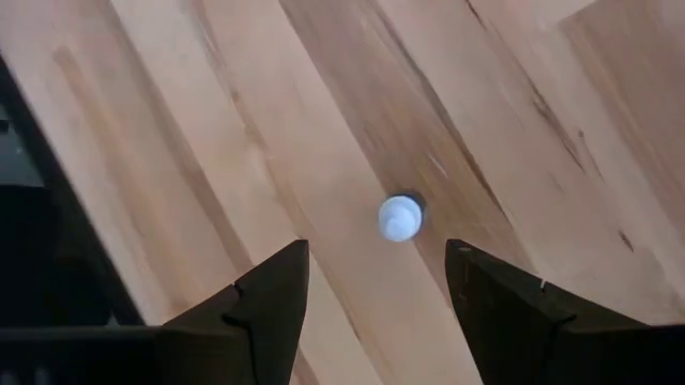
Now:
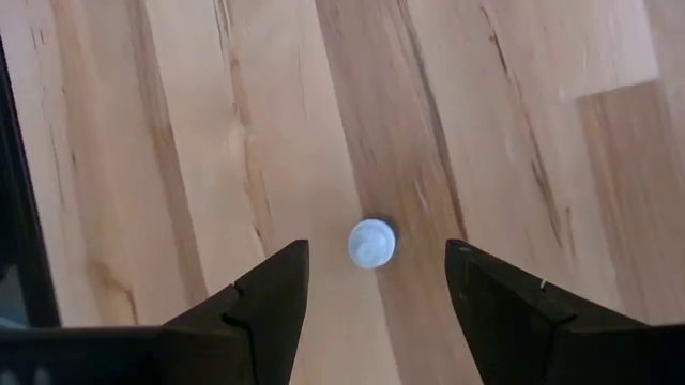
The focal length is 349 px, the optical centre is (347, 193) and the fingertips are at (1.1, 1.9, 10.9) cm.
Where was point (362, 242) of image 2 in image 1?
[389, 219]
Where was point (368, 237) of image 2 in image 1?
[394, 214]
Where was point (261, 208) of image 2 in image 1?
[296, 214]
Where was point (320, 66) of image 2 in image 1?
[310, 73]
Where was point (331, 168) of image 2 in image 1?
[347, 161]
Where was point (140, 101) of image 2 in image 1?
[170, 155]
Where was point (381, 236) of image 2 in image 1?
[406, 210]
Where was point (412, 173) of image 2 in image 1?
[421, 145]
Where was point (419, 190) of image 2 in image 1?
[431, 157]
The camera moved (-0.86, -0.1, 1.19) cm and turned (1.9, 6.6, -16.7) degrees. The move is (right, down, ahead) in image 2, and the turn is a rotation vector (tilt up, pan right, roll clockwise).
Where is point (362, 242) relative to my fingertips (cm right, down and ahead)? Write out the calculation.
Same point in image 1: (389, 219)
Lens distortion: small
Corrected for the turn = (389, 219) rotated by (-1.9, -6.6, 16.7) degrees = (338, 235)
Parallax in x = 338 - 362 = -24 px
Pixels from centre = 338 - 347 = -9 px
Depth = (focal length * move right - pixels from centre * move ahead) / parallax = (349 * (-0.86) - (-9) * 1.19) / (-24) = (-300.14 - (-10.71)) / (-24) = -289.43 / (-24) = 12.1 cm
Right of the camera = (x - centre x) * depth / focal length = (362 - 347) * 12.1 / 349 = 0.5 cm
Down from the camera = (y - centre y) * depth / focal length = (242 - 193) * 12.1 / 349 = 1.7 cm
Offset = (right, down, depth) - fingertips = (0.5, 1.7, 12.1) - (1.1, 1.9, 10.9) = (-0.6, -0.2, 1.2) cm
Between the fingers? maybe
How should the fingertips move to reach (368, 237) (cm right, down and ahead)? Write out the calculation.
Same point in image 1: (394, 214)
Lens distortion: small
Corrected for the turn = (394, 214) rotated by (-1.9, -6.6, 16.7) degrees = (345, 232)
Parallax in x = 345 - 368 = -23 px
Pixels from centre = 345 - 347 = -2 px
Depth = (focal length * move right - pixels from centre * move ahead) / parallax = (349 * (-0.86) - (-2) * 1.19) / (-23) = (-300.14 - (-2.38)) / (-23) = -297.76 / (-23) = 12.9 cm
Right of the camera = (x - centre x) * depth / focal length = (368 - 347) * 12.9 / 349 = 0.8 cm
Down from the camera = (y - centre y) * depth / focal length = (237 - 193) * 12.9 / 349 = 1.6 cm
Offset = (right, down, depth) - fingertips = (0.8, 1.6, 12.9) - (1.1, 1.9, 10.9) = (-0.3, -0.3, 2.0) cm
Between the fingers? no
